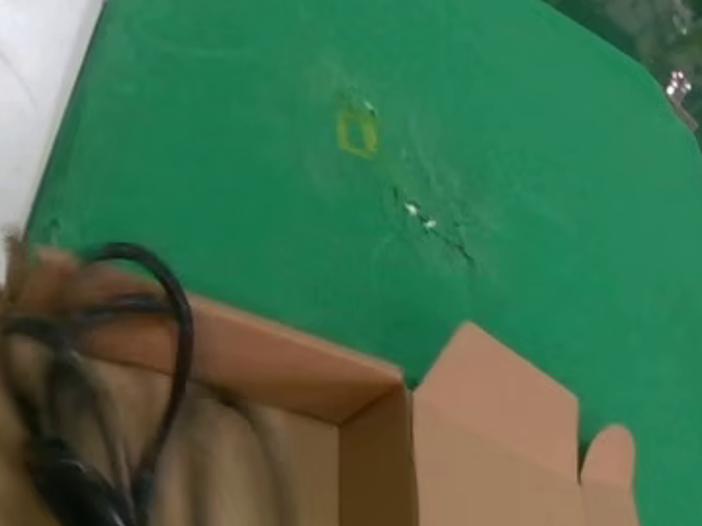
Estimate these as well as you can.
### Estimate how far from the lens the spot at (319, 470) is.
approx. 37.0 centimetres

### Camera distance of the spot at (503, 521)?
approx. 38.1 centimetres

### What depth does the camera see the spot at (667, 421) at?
approx. 56.4 centimetres

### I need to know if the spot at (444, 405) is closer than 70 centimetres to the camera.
yes

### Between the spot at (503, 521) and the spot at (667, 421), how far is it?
approx. 23.8 centimetres

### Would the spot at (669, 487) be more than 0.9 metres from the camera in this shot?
no

